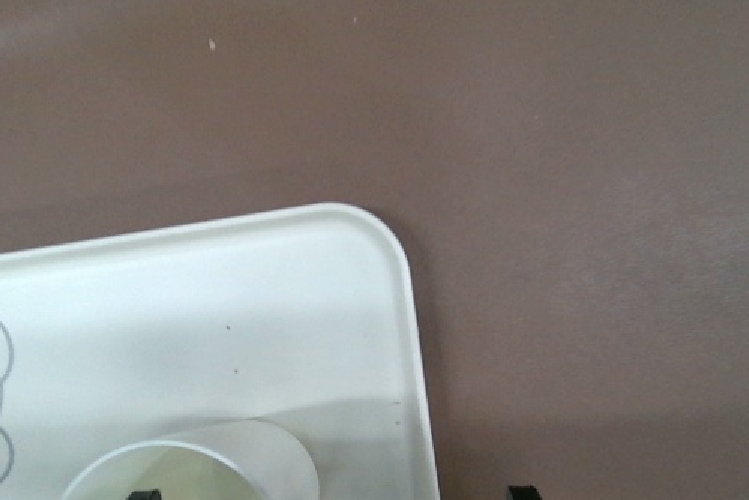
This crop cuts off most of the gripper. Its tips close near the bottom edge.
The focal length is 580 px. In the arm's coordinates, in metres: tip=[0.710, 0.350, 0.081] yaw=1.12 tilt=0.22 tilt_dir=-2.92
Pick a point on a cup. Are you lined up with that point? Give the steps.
Cup: at (264, 490)
Going straight down, the gripper lands at: (369, 441)
Error right in the image: about -0.022 m
Error up in the image: about 0.000 m
Image right, in the arm's axes = (cos(yaw), sin(yaw)) = (cos(1.12), sin(1.12)) = (0.436, 0.900)
Image up, in the arm's axes = (-sin(yaw), cos(yaw)) = (-0.900, 0.436)
Move = error right * image right + error up * image up = -0.022 * (0.436, 0.900) + 0.000 * (-0.900, 0.436) = (-0.010, -0.020) m
Target = tip + move = (0.710, 0.350) + (-0.010, -0.020) = (0.700, 0.330) m
Length of the move = sqrt((-0.010)^2 + (-0.020)^2) = 0.022 m
Lined up (within 0.02 m)? 0.022 >= 0.02, so no
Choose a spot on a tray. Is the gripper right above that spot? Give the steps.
Tray: at (41, 359)
Going straight down, the gripper lands at: (369, 441)
Error right in the image: about -0.146 m
Error up in the image: about 0.035 m
Image right, in the arm's axes = (cos(yaw), sin(yaw)) = (cos(1.12), sin(1.12)) = (0.436, 0.900)
Image up, in the arm's axes = (-sin(yaw), cos(yaw)) = (-0.900, 0.436)
Move = error right * image right + error up * image up = -0.146 * (0.436, 0.900) + 0.035 * (-0.900, 0.436) = (-0.095, -0.116) m
Target = tip + move = (0.710, 0.350) + (-0.095, -0.116) = (0.615, 0.234) m
Length of the move = sqrt((-0.095)^2 + (-0.116)^2) = 0.150 m
Lined up (within 0.02 m)? 0.150 >= 0.02, so no
